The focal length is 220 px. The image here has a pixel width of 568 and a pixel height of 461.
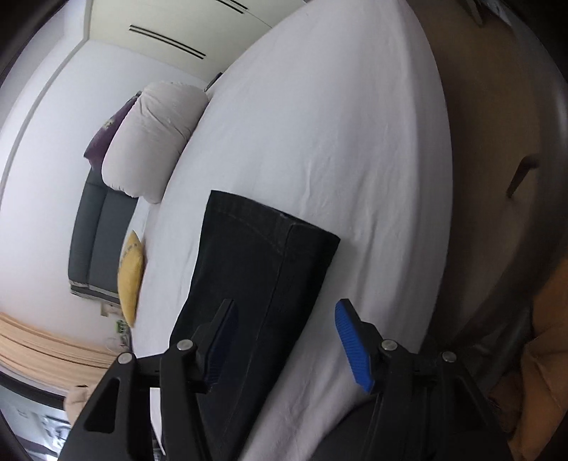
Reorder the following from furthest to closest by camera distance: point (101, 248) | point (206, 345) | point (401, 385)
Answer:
point (101, 248), point (206, 345), point (401, 385)

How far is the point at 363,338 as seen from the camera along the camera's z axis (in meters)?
0.078

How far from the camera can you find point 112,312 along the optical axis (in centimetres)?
189.0

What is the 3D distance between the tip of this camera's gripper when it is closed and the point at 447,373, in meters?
0.096

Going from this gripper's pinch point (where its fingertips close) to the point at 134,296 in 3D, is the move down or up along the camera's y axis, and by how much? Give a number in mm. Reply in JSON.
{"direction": "down", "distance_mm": 235}

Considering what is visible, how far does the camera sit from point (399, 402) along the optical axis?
1.84 inches

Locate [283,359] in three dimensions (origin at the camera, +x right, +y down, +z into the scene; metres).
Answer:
(-0.002, 0.083, 0.144)

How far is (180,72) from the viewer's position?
1.725 metres

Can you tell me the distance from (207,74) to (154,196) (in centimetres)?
197.4

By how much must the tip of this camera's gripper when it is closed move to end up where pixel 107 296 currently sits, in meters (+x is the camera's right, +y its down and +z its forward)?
(-1.996, 0.535, 1.655)

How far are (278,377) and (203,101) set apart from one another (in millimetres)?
1116

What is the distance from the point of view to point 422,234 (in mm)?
110

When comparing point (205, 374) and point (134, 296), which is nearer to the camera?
point (205, 374)

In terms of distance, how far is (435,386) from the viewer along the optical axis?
4.9cm

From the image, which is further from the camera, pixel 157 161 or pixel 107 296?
pixel 107 296

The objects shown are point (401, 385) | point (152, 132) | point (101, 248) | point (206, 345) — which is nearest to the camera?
point (401, 385)

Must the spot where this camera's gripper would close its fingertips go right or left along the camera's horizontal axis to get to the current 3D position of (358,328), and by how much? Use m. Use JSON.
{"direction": "right", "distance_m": 0.030}

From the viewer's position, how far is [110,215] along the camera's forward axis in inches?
67.64

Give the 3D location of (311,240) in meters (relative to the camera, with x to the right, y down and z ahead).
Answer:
(0.016, -0.003, 0.136)

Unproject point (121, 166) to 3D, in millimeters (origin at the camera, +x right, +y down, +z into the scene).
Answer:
(-743, -355, 732)

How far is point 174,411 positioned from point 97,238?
2.539 metres

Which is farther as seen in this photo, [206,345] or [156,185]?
[156,185]

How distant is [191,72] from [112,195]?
164.7 cm

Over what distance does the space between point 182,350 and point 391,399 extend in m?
0.075

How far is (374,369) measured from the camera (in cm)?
6.5

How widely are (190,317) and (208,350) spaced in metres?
0.196

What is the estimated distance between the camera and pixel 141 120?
691mm
